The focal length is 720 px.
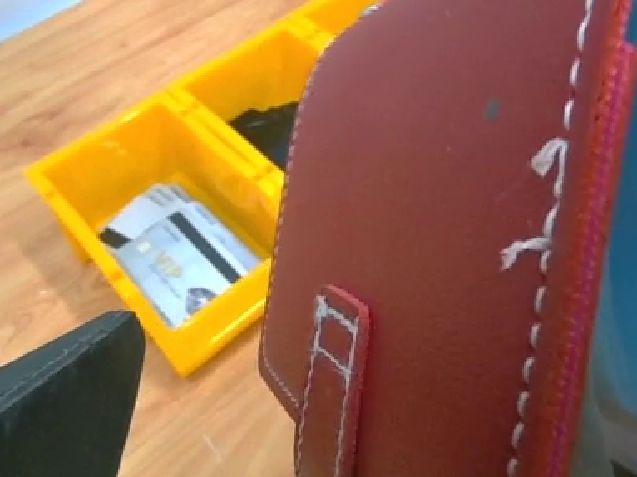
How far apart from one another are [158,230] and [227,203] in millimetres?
54

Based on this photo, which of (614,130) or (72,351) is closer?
(614,130)

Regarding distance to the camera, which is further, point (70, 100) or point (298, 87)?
point (70, 100)

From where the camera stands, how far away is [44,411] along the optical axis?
0.102m

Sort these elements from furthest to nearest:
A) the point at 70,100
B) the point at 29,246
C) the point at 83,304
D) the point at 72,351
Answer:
the point at 70,100 > the point at 29,246 > the point at 83,304 > the point at 72,351

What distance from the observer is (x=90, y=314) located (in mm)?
515

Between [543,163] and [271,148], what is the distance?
513 mm

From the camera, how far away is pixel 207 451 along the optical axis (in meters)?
0.449

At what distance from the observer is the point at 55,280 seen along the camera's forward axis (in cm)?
53.7

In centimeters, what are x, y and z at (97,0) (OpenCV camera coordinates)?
(-23.1, -24.9, 75.0)

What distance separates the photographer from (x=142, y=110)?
52.7cm

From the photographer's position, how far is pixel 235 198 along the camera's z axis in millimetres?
514

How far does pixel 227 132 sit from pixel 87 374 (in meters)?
0.398

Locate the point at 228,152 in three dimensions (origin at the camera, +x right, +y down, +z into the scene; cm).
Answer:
(-6.1, -5.9, 49.4)

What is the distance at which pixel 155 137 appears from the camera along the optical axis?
545 millimetres

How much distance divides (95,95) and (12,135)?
0.081 metres

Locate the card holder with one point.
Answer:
[426, 213]

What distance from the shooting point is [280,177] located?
477mm
